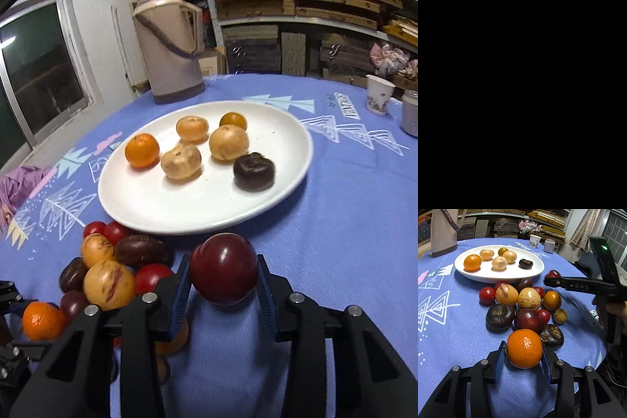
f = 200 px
The distance of the plate seen at (289, 180) from the dark red plum seen at (223, 268) is about 10.5 cm.
Looking through the camera, the plate seen at (289, 180) is about 15.9 cm away.
The distance from the camera to the dark red plum seen at (223, 268) is 9.4 cm.
Of the spot at (285, 351) and the spot at (317, 272), the shallower in depth is the spot at (285, 351).
The spot at (232, 286) sits 9.4 cm from the camera.
The distance from the camera to the spot at (151, 231) is 14.4 cm.
